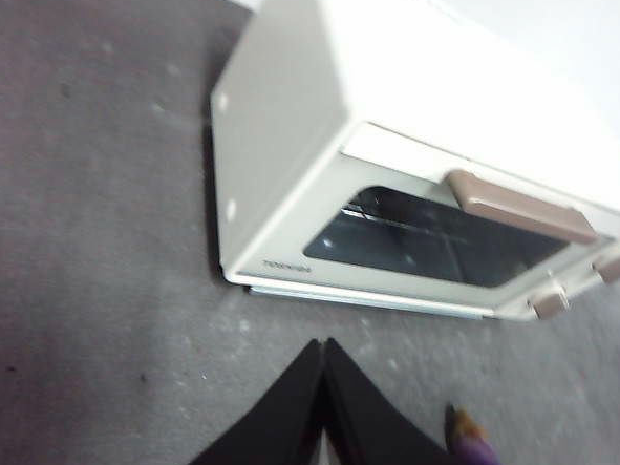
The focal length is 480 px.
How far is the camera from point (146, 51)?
506 millimetres

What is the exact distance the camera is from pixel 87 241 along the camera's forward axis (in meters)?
0.35

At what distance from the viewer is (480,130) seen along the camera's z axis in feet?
0.95

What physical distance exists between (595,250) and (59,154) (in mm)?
452

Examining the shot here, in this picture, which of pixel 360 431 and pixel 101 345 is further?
pixel 101 345

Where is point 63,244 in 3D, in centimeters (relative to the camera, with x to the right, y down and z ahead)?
(-17.1, 0.8, 33.8)

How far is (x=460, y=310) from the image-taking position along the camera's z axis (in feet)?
1.58

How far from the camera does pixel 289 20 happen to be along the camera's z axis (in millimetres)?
328

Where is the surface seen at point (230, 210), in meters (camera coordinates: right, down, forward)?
(-0.059, -0.016, 0.356)

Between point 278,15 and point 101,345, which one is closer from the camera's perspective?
point 101,345

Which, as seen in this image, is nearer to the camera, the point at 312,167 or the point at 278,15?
the point at 312,167

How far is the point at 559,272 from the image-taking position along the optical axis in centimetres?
44.3

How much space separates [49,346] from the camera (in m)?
0.29

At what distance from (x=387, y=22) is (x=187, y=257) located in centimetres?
22.8

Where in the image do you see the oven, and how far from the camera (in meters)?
(400, 142), 0.256 meters

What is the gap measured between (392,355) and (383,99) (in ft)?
0.88

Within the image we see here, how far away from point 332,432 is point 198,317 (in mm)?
275

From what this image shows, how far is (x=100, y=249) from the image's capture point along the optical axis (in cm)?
34.9
